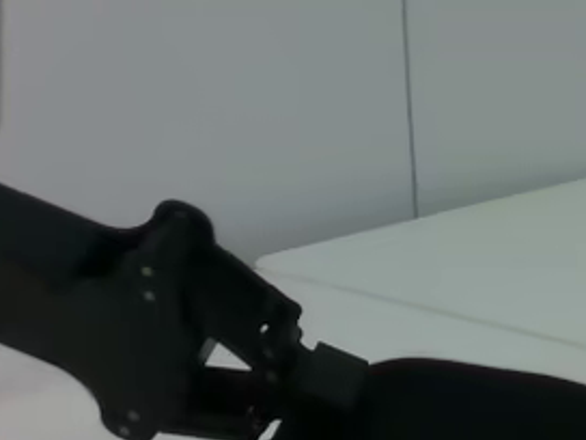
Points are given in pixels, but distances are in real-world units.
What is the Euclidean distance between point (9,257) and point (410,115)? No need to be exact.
63 cm

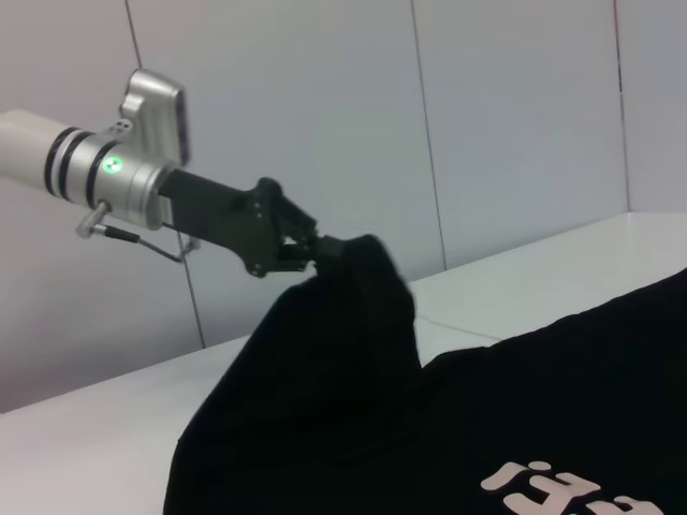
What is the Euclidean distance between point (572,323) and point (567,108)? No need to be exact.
54 cm

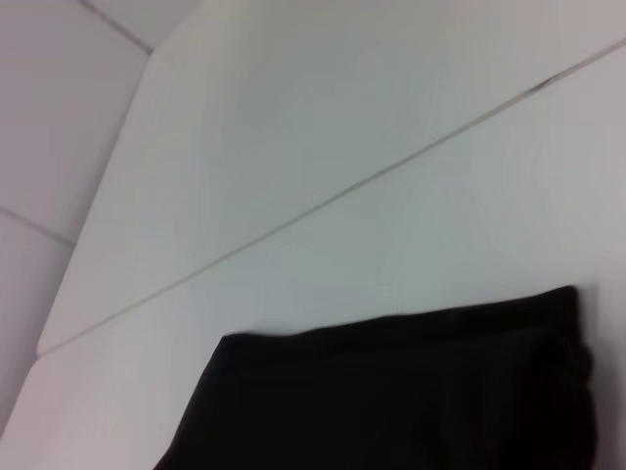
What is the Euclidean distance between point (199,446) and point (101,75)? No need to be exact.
79 cm

